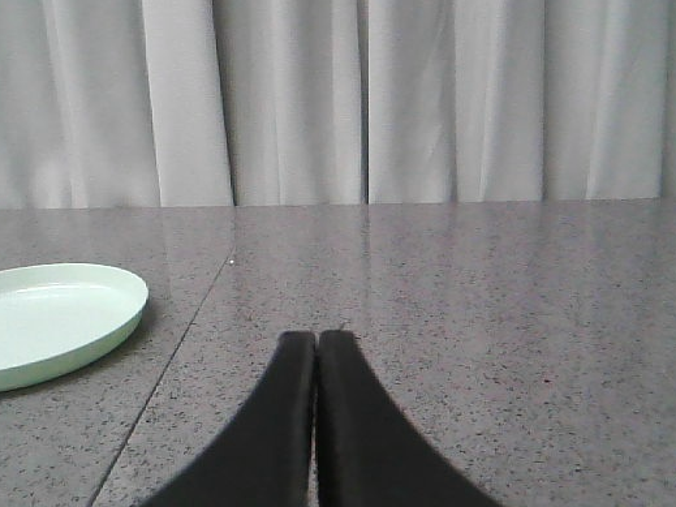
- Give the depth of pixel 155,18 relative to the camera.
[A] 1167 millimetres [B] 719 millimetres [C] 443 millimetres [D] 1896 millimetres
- [B]
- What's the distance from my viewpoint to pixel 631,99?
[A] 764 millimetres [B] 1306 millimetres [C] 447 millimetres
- [A]
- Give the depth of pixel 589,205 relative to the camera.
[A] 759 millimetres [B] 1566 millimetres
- [A]
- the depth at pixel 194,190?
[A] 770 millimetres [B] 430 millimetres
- [A]
